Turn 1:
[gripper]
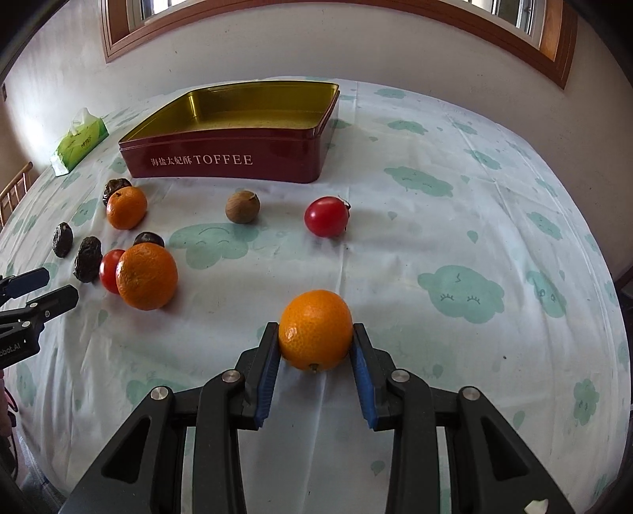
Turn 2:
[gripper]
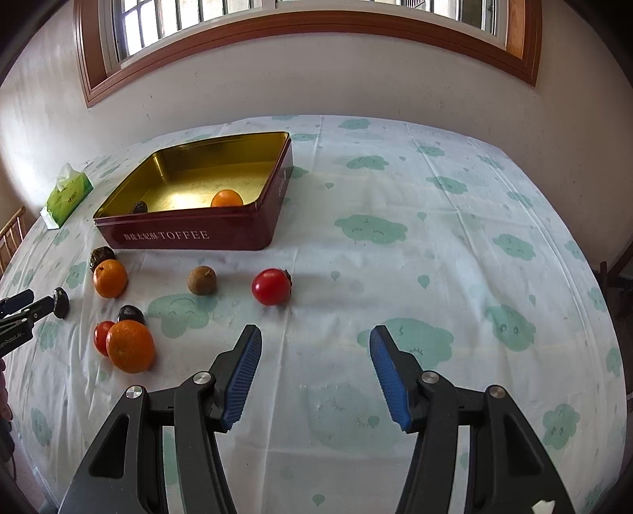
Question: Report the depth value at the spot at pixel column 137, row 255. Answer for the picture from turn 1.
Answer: 11.4 cm

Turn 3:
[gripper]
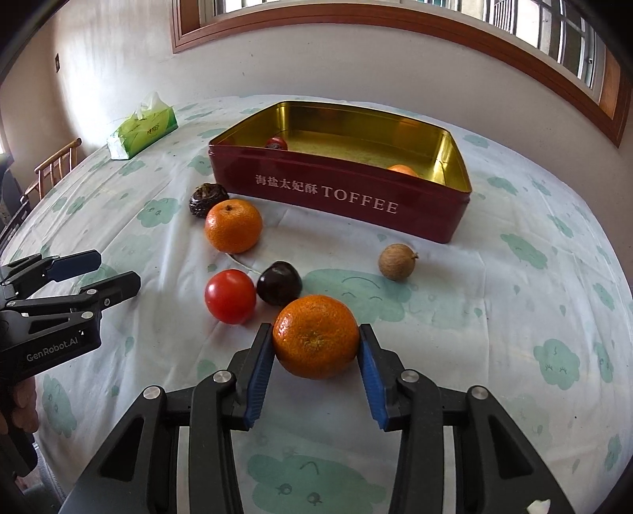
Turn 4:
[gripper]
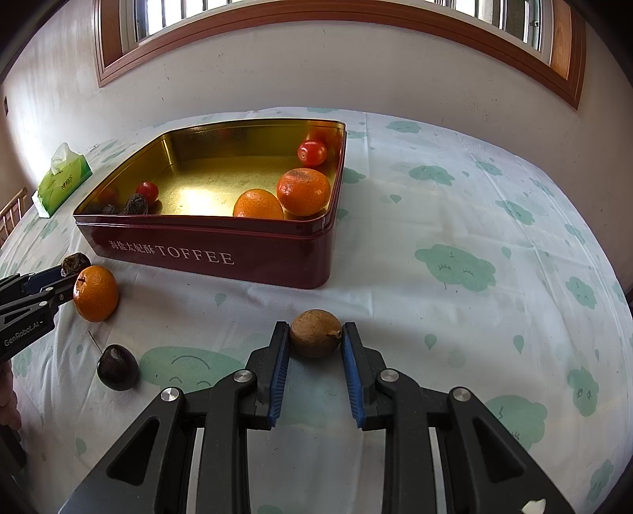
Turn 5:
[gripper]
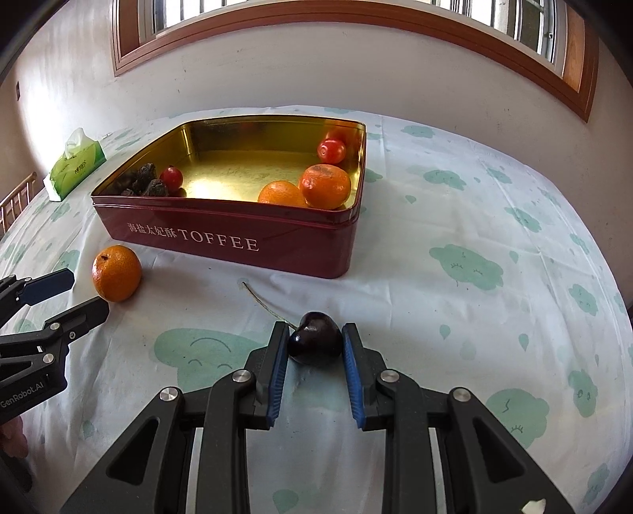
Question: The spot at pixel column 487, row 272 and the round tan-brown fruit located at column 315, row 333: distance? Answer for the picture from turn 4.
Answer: 14.6 cm

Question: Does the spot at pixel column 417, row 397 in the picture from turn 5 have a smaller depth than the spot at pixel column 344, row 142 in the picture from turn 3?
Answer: yes

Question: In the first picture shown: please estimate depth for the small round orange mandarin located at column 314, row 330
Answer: 9.9 cm

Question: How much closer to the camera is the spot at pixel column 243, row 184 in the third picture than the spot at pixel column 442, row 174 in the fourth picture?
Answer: 4.3 cm

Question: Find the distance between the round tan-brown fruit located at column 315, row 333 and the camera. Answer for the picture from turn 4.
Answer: 11.1 cm

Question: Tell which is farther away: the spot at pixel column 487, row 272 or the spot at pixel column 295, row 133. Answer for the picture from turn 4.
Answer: the spot at pixel column 295, row 133

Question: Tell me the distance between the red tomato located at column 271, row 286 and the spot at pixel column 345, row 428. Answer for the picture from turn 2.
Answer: 11.1 cm

